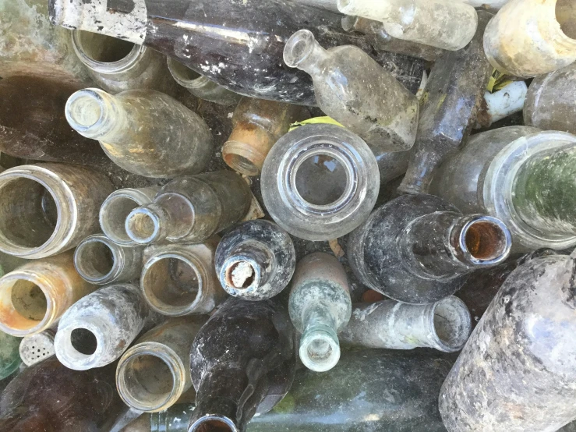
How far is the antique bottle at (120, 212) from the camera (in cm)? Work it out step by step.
Endpoints: (107, 237), (159, 187)
Real size ~ 6.6 cm
Apparent size = sqrt((159 - 107)**2 + (237 - 187)**2) = 72 px
Focal length ~ 400 px
Depth = focal length * real size / apparent size = 400 * 6.6 / 72 = 36.7 cm
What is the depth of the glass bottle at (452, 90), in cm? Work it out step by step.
Endpoints: (483, 9), (418, 193)
Real size ~ 17.1 cm
Apparent size = sqrt((483 - 418)**2 + (193 - 9)**2) = 195 px
Depth = focal length * real size / apparent size = 400 * 17.1 / 195 = 35.1 cm
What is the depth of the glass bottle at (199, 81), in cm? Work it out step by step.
Endpoints: (167, 64), (237, 103)
Real size ~ 7.9 cm
Apparent size = sqrt((237 - 167)**2 + (103 - 64)**2) = 80 px
Depth = focal length * real size / apparent size = 400 * 7.9 / 80 = 39.5 cm
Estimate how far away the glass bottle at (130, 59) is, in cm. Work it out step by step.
Endpoints: (76, 56), (174, 81)
Real size ~ 9.7 cm
Apparent size = sqrt((174 - 76)**2 + (81 - 56)**2) = 101 px
Depth = focal length * real size / apparent size = 400 * 9.7 / 101 = 38.4 cm
